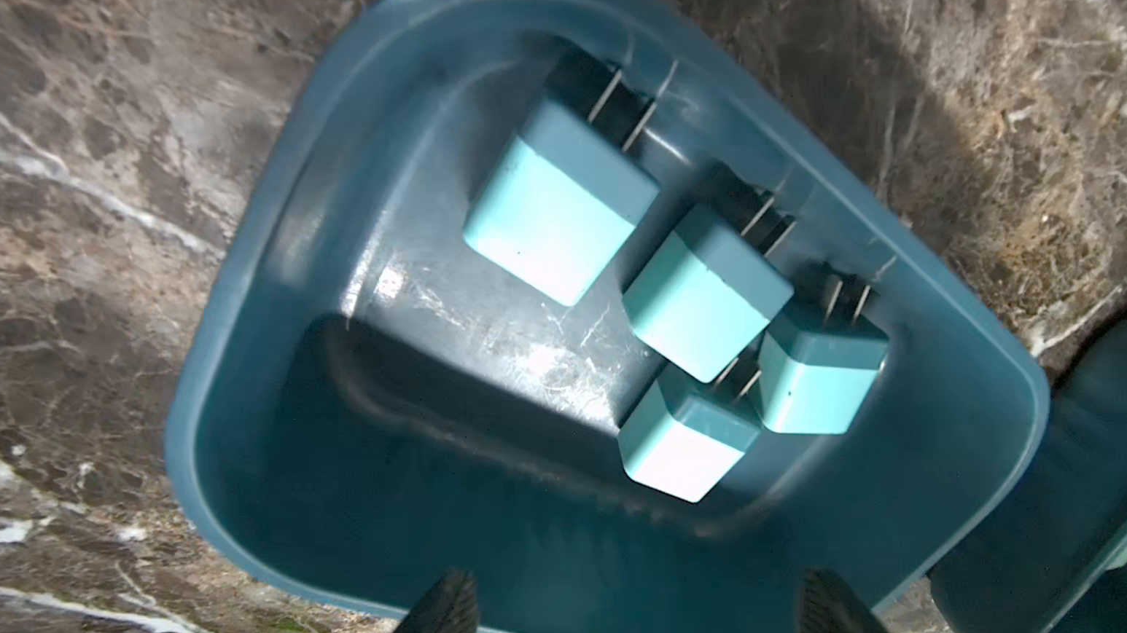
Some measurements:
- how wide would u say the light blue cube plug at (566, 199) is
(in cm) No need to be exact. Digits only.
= 4
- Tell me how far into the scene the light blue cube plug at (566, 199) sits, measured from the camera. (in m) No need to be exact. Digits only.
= 0.14
